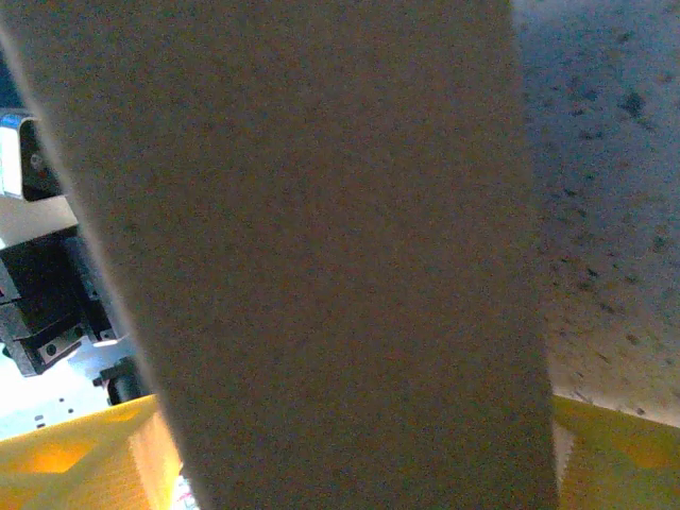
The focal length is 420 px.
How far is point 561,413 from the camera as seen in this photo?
7.6 centimetres

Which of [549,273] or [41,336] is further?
[41,336]

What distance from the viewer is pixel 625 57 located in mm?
73

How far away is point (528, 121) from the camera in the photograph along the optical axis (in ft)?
0.301

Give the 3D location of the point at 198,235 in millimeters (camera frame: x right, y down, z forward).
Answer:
(-18, -3, 53)

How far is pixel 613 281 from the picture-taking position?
0.087m

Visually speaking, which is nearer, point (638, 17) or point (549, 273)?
point (638, 17)

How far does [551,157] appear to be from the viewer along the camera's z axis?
90mm

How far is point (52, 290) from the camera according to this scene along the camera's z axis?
212 mm

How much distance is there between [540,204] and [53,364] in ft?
0.795

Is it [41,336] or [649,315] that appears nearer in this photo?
[649,315]

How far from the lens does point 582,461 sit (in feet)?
0.214

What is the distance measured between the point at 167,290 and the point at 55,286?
204mm

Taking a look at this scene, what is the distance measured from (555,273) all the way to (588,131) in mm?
33

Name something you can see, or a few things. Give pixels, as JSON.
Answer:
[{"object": "paper box", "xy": [319, 213]}]

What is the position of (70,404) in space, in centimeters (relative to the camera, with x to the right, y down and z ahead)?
(-30.3, 16.2, 46.0)

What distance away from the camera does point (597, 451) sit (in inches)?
2.53

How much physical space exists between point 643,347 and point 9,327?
9.97 inches
